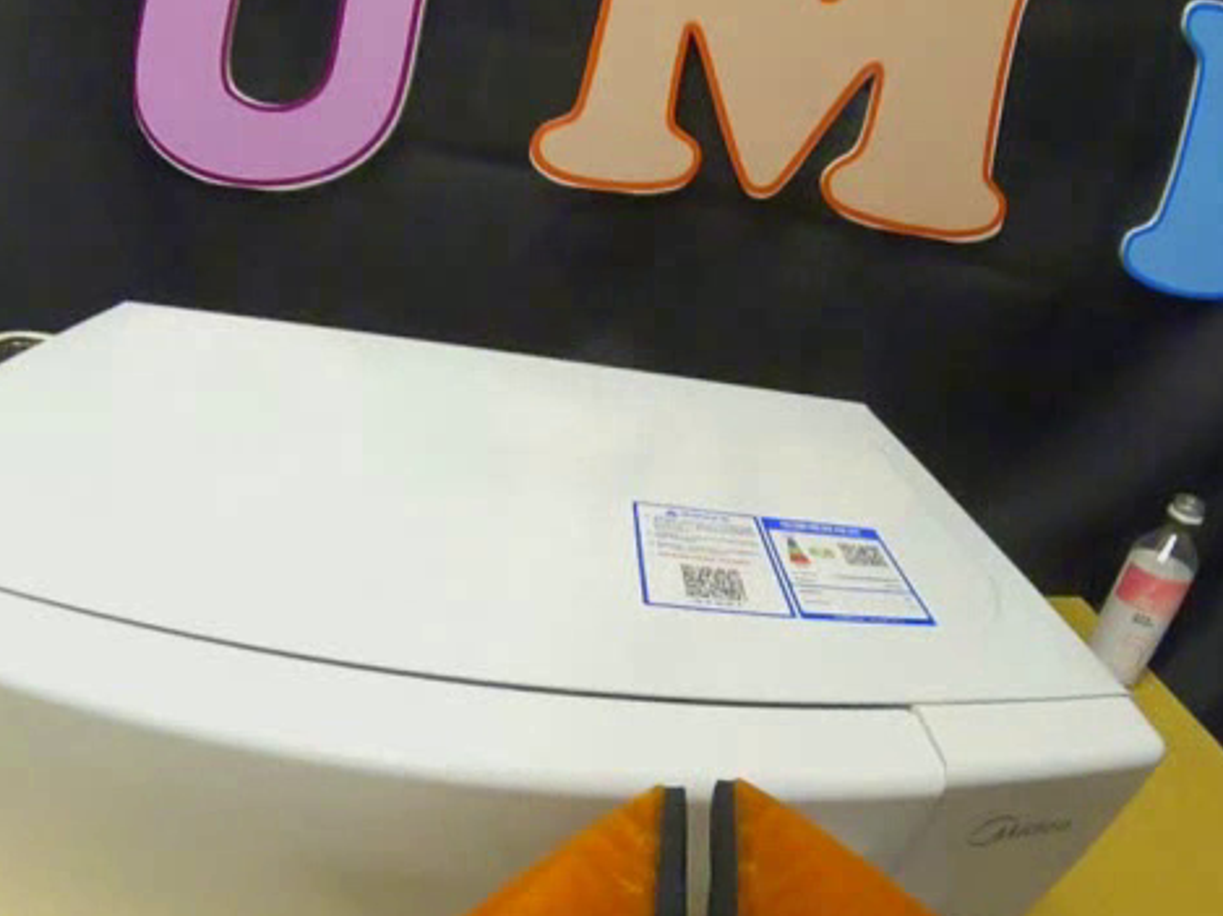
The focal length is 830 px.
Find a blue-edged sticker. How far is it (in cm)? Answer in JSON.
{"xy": [736, 564], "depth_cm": 22.9}
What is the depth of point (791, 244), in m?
0.566
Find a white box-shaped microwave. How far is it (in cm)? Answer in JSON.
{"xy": [272, 604], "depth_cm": 16.8}
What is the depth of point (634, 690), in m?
0.170
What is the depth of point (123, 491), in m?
0.192
